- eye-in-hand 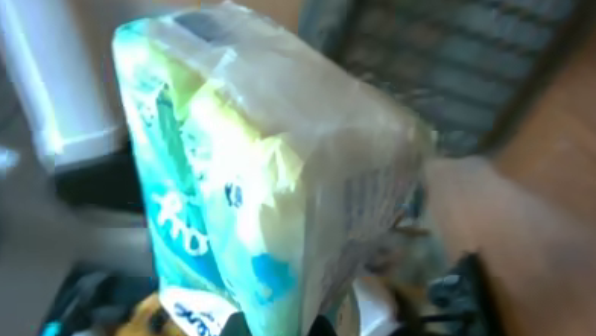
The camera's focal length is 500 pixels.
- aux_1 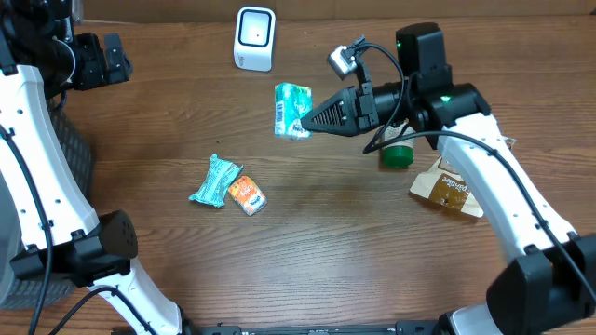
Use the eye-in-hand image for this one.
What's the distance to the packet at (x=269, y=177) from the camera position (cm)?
About 7.2 cm.
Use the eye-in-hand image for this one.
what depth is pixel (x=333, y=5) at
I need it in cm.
About 50.5 cm.
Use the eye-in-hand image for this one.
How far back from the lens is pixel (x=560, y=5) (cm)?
About 50.7 cm.
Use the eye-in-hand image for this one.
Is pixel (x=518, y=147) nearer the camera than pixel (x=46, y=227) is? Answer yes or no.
Yes.
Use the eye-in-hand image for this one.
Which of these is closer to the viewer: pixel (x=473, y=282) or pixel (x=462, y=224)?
Pixel (x=473, y=282).
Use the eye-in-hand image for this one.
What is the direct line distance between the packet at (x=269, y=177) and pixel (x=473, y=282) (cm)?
About 56.4 cm.
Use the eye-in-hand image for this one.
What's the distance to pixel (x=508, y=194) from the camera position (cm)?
About 59.3 cm.
